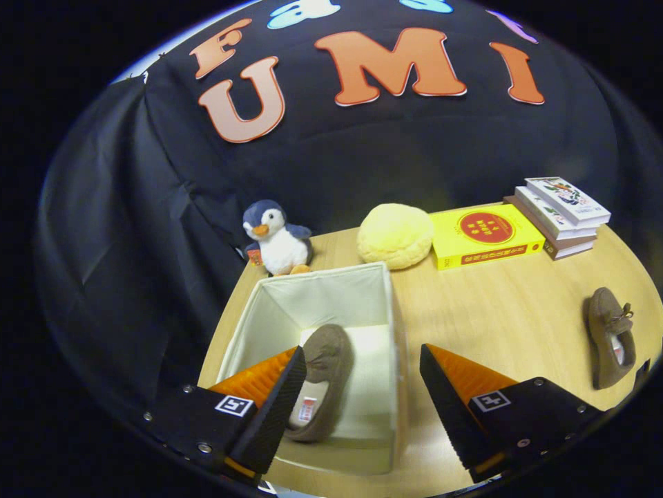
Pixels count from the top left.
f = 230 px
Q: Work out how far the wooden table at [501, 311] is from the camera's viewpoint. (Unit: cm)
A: Approx. 29.8 centimeters
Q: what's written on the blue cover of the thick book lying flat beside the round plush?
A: that book's cover is yellow, not blue
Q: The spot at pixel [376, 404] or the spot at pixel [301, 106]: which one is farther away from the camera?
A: The spot at pixel [301, 106]
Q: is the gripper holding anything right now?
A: no, its jaws are open and empty
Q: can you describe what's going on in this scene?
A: an open two-fingered gripper hovers over a light wooden table with a pale fabric bin that has a brown shoe in it, and another brown shoe sits off to the right. along the back there's a penguin plush, a round yellow plush, a yellow book and a small stack of books. a dark cloth hangs behind it all with big colorful letters on it.
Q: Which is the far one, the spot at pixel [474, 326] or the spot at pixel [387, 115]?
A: The spot at pixel [387, 115]
